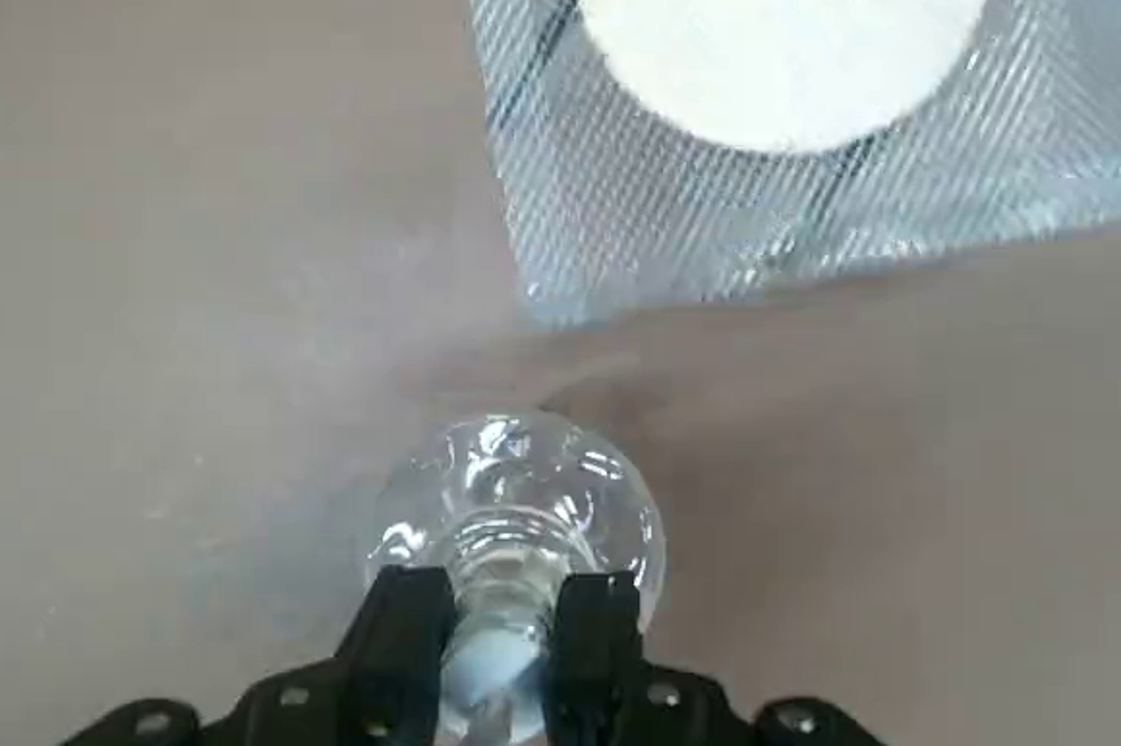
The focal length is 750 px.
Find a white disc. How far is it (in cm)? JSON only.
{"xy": [781, 6], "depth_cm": 14.6}
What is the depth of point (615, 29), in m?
0.147
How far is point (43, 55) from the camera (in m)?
0.271
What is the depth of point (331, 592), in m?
0.283
